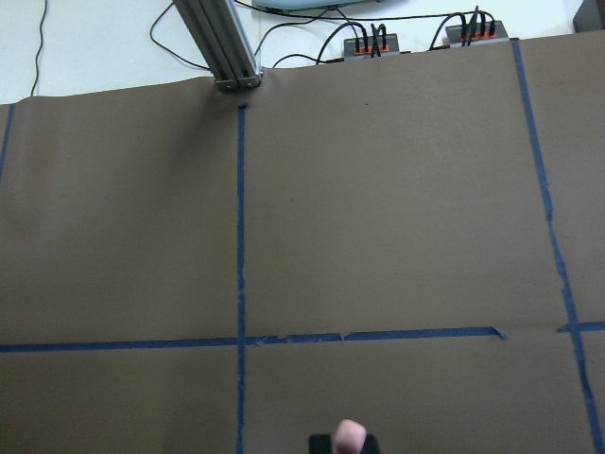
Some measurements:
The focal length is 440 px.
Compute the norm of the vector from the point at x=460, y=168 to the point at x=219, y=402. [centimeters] 43
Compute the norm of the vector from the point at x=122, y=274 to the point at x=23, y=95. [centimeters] 53
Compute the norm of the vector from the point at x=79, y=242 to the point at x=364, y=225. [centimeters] 41
